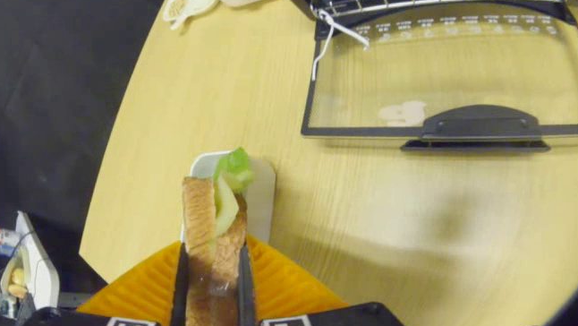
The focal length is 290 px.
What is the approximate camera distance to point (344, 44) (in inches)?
11.51

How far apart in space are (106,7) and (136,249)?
777mm

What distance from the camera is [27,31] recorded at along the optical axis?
18.36 inches

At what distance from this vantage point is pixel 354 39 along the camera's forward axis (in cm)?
28.8

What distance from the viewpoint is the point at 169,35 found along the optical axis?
1.560ft

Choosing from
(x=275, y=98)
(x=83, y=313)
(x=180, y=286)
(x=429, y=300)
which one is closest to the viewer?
(x=83, y=313)

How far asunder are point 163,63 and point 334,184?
391 mm

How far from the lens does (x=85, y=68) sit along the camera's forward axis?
65.3cm

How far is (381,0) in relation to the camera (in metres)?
0.227

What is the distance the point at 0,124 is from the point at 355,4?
2.967 feet

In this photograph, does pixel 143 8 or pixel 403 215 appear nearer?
pixel 403 215

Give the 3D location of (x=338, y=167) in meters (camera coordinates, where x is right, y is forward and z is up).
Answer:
(0.046, 0.265, -0.006)

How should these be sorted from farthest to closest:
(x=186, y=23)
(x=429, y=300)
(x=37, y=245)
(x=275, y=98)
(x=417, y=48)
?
1. (x=37, y=245)
2. (x=186, y=23)
3. (x=275, y=98)
4. (x=417, y=48)
5. (x=429, y=300)

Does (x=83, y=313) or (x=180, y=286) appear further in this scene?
(x=180, y=286)

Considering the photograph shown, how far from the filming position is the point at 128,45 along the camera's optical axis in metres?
0.724

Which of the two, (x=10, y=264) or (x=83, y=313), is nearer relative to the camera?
(x=83, y=313)

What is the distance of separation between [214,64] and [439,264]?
1.274 ft

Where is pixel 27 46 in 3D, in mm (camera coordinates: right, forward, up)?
(-680, 486, 355)

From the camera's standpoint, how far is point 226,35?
39.1 cm

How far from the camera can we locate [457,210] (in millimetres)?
205

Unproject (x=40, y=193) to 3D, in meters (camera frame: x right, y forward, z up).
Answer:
(-0.772, 0.684, -0.137)

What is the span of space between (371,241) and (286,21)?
30.9cm

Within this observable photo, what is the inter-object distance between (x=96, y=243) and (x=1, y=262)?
1.929 feet
